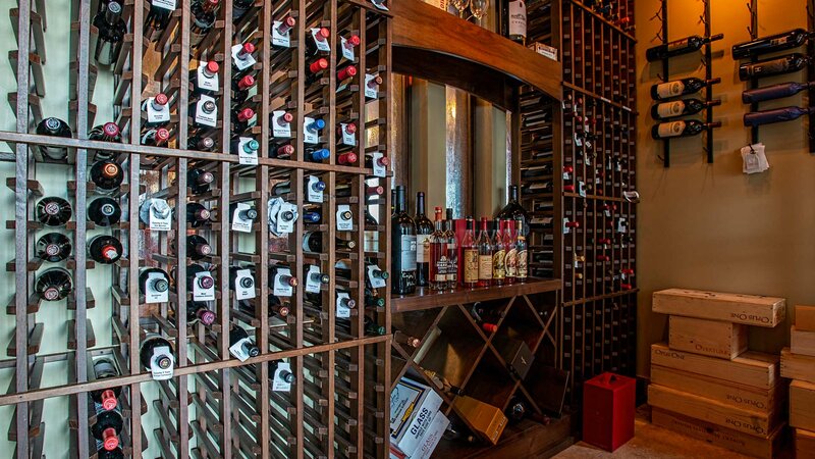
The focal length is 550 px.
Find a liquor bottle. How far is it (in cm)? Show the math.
Position in the image: (402, 247)
Edges: (400, 186), (404, 294)
Span in pixels = √((404 − 400)² + (294 − 186)²) = 108 px
Actual span ≈ 34.5 cm
Depth = focal length × actual span ÷ span in pixels = 550 × 34.5 ÷ 108 = 175.7 cm
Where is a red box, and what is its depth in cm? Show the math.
Position in the image: (608, 410)
Edges: (604, 449), (612, 373)
Span in pixels = √((612 − 604)² + (449 − 373)²) = 76 px
Actual span ≈ 30.3 cm
Depth = focal length × actual span ÷ span in pixels = 550 × 30.3 ÷ 76 = 219.3 cm
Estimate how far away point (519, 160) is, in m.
2.397
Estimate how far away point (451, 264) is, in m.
1.894
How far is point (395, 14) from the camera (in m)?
1.661
